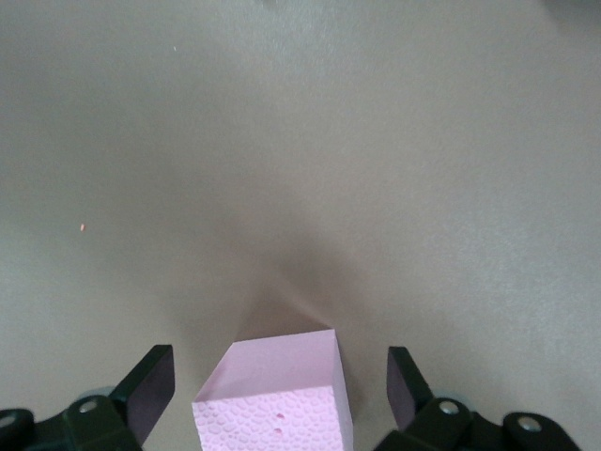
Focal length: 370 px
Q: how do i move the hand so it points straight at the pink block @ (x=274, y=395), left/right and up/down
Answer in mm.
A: left: 1 mm and down: 3 mm
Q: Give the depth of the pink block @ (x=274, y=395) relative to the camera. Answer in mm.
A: 146 mm
